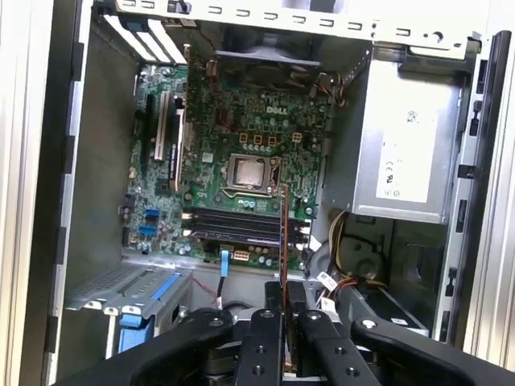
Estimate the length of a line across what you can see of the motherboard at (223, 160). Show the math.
Actual size ≈ 24.3 cm
Endpoints: (132, 150), (319, 172)
Apparent size = √((319 - 132)² + (172 - 150)²) = 188 px
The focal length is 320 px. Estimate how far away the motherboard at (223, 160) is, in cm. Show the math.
Depth = focal length · actual size / apparent size = 320 · 24.3 / 188 = 41.4 cm
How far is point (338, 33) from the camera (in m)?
0.246
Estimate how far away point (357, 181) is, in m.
0.266
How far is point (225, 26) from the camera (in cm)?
25.7
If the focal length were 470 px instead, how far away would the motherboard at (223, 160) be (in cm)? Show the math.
Depth = focal length · actual size / apparent size = 470 · 24.3 / 188 = 60.8 cm
